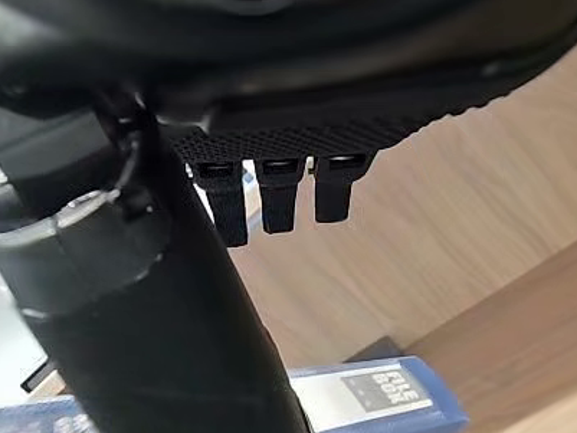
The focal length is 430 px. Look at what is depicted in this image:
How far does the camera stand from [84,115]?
0.054 metres

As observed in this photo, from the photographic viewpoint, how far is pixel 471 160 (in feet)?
1.804

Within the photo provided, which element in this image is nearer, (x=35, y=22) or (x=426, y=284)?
(x=35, y=22)

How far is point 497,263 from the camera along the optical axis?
57.6 centimetres

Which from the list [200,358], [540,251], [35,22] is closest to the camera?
[35,22]

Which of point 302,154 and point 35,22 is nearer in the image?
point 35,22

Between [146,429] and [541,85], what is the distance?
565 mm

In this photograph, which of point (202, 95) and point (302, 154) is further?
point (302, 154)

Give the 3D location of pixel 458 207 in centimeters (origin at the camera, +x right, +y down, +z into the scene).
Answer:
(20.2, -0.7, 56.7)

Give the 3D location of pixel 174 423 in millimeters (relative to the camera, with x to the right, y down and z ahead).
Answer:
(-19, 35, 68)

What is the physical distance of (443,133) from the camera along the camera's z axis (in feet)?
1.781

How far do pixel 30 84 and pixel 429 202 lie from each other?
55.5 cm

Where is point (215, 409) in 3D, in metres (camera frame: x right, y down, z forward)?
(-0.012, 0.033, 0.069)

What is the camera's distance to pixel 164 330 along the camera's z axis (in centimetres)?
6.3

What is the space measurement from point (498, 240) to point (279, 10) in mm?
581

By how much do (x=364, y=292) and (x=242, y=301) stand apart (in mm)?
564

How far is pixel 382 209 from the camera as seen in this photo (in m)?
0.578

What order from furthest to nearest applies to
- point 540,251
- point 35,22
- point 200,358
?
point 540,251 → point 200,358 → point 35,22

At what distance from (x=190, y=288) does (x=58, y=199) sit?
0.074ft

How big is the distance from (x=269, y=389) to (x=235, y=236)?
81 millimetres

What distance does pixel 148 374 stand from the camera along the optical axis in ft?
0.211

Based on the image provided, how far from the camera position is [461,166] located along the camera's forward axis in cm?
55.2

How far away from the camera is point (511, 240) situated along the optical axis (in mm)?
566
